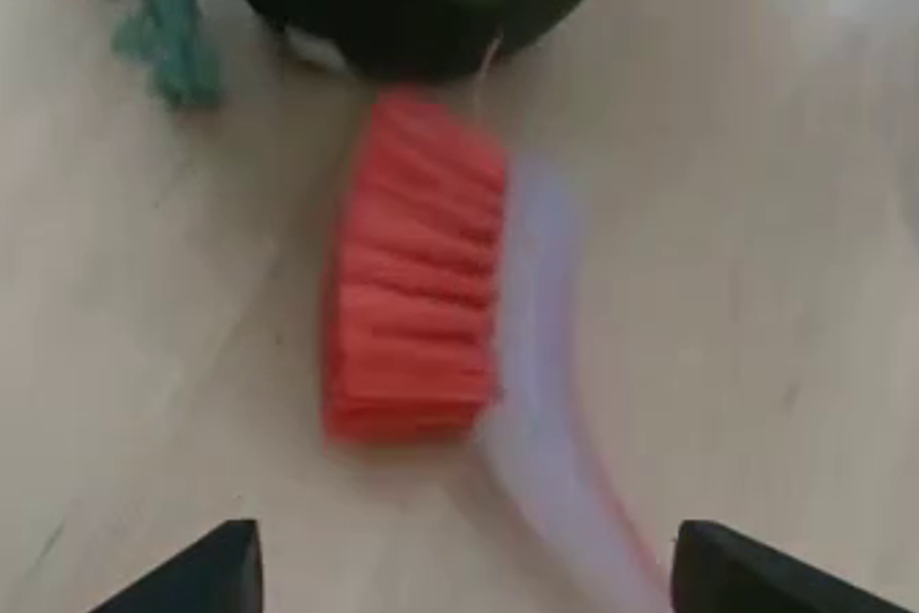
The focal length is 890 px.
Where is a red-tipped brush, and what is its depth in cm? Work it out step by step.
Location: (411, 370)
Edges: (336, 263), (497, 271)
Size in pixels = √((497 − 336)² + (271 − 263)²) = 161 px
Actual size ≈ 3.3 cm
Depth = focal length × actual size ÷ size in pixels = 890 × 3.3 ÷ 161 = 18.2 cm
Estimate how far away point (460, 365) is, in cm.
17.0
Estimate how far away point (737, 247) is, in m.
0.224
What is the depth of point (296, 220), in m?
0.209
